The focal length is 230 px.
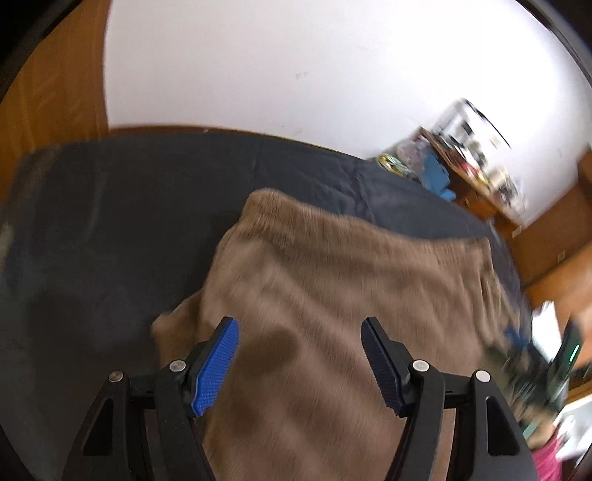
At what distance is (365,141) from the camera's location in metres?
1.464

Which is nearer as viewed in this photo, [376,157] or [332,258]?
[332,258]

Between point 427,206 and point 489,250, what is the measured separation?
0.446ft

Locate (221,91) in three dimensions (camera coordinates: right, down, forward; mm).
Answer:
(-463, -1000, 1042)

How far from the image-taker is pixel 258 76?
992 millimetres

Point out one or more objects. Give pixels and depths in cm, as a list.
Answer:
- fuzzy tan garment (333, 289): 17.2 cm
- dark blue-grey sheet (111, 221): 15.6 cm

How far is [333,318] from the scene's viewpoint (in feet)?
0.522

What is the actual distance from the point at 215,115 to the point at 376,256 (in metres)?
1.471

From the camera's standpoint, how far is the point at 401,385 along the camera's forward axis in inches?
2.56

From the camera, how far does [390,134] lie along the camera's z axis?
4.619 ft

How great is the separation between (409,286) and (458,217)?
0.299 metres

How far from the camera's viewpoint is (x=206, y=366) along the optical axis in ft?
0.244

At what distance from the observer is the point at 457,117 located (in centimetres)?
117.0

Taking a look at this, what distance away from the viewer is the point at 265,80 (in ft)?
3.358

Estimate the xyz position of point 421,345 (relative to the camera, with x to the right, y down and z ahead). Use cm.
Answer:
(11.0, 7.9, 17.4)

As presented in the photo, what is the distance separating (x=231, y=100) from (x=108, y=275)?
140.6 centimetres

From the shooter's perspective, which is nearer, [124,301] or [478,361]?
[124,301]

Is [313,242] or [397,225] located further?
[397,225]
